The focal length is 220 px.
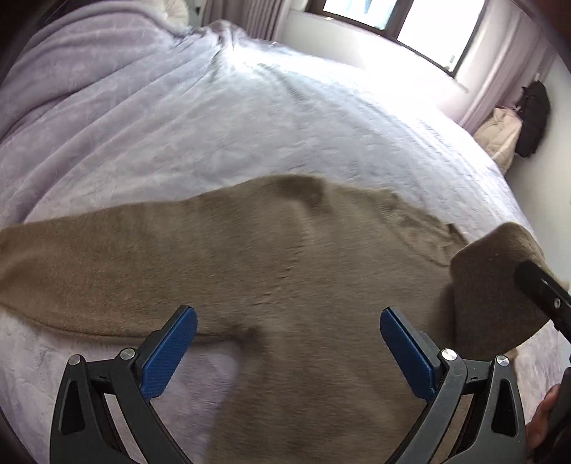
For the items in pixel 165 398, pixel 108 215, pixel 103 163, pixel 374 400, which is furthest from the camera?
pixel 103 163

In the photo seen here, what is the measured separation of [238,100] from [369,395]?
1.523ft

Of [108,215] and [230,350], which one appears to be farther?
[108,215]

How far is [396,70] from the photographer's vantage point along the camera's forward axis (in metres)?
1.115

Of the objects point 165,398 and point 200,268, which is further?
point 200,268

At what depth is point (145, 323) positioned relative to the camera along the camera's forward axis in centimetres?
11.7

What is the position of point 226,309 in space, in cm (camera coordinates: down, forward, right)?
(4.2, 13.6, -3.9)

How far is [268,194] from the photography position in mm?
196

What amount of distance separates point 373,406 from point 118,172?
329mm

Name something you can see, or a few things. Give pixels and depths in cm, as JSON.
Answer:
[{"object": "pale lilac blanket", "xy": [214, 118], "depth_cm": 29.3}, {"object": "brown knitted sweater", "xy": [250, 264], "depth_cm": 15.9}]

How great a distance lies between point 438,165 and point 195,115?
1.604 ft

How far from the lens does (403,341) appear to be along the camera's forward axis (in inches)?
3.09

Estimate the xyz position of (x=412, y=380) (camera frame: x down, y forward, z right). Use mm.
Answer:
(54, 65, 50)

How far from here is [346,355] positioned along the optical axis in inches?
5.34

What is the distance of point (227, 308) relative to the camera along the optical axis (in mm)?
137

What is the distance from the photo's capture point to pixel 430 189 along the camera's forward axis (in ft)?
0.996

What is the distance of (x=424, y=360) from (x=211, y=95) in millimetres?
477

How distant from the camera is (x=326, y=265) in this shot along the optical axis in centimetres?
16.6
